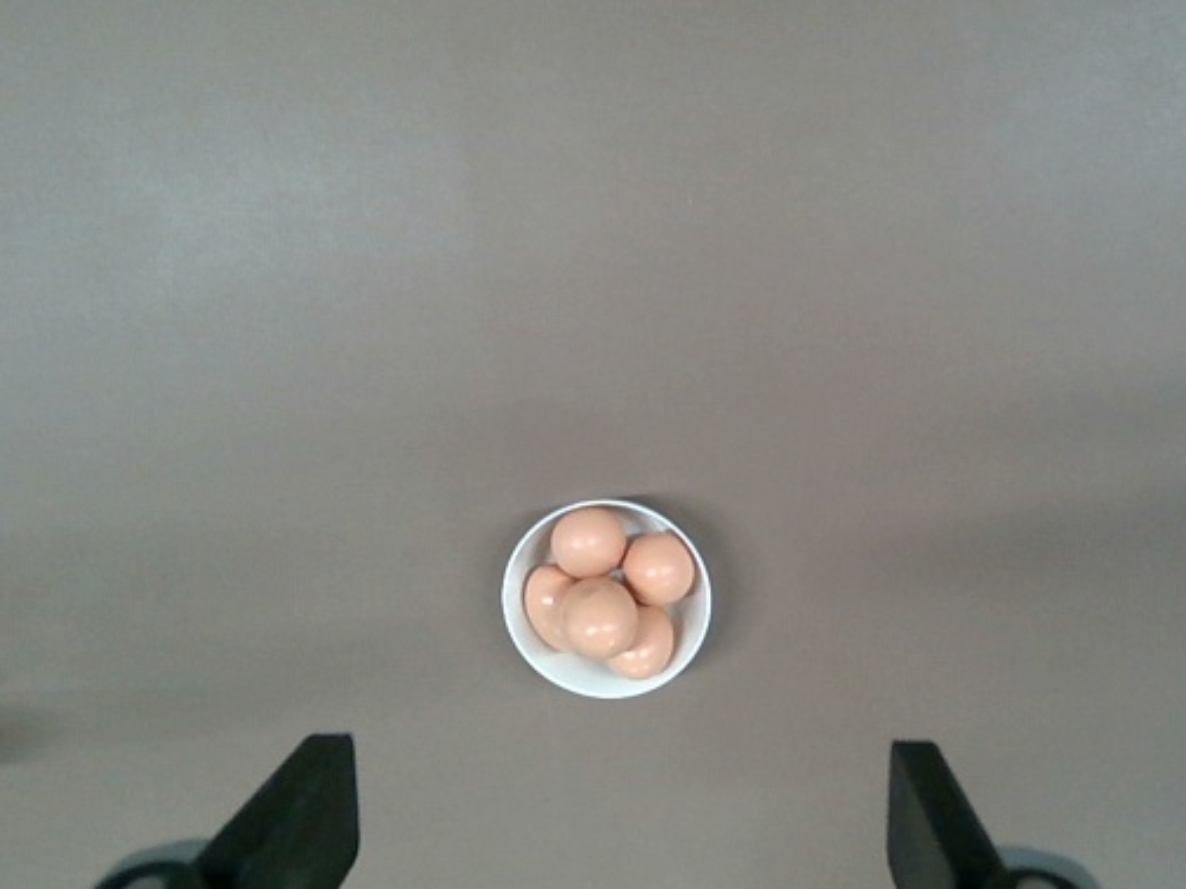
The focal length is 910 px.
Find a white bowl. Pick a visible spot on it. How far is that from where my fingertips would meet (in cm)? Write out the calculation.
Where the fingertips would meet: pixel (630, 760), depth ≈ 16.4 cm
White bowl: pixel (587, 678), depth ≈ 53.0 cm
Ahead = object depth - fingertip depth = 53.0 - 16.4 = 36.6 cm
Right of the fingertips ≈ -4.9 cm
Down from the fingertips ≈ 8.5 cm
Straight-line distance = √(ahead² + right² + down²) = √(36.6² + (-4.9)² + 8.5²) = 37.9 cm
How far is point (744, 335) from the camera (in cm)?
53.3
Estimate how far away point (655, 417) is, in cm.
54.3
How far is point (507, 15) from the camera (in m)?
0.502
